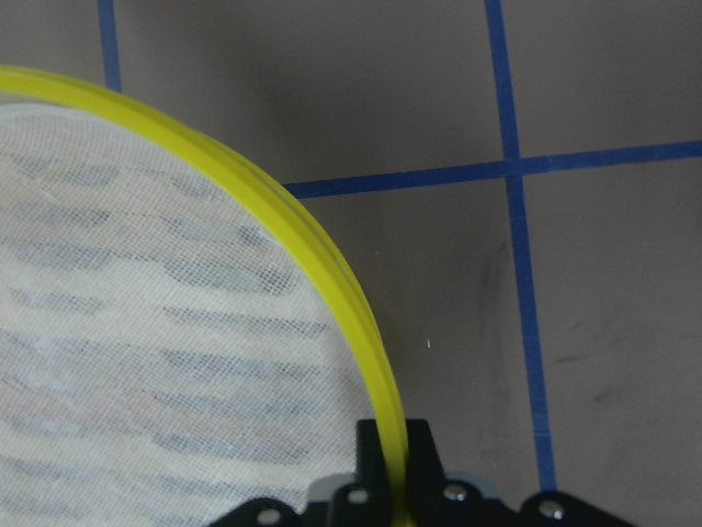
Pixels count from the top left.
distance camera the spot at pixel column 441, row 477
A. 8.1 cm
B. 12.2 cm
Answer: B
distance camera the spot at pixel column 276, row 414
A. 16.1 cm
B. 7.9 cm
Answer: A
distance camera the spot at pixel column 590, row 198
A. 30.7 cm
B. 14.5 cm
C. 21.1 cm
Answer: A
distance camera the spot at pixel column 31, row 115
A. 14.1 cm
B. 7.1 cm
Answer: A
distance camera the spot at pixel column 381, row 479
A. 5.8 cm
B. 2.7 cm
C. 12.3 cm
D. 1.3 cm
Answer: C
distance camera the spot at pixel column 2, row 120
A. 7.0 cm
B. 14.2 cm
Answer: B
